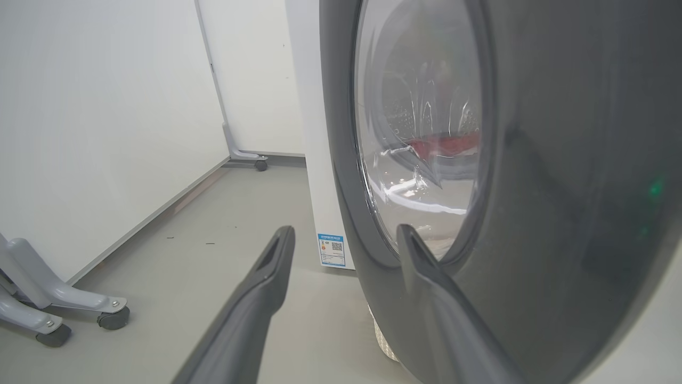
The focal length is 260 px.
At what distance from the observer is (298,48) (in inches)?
14.96

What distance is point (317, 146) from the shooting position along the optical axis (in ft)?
1.454
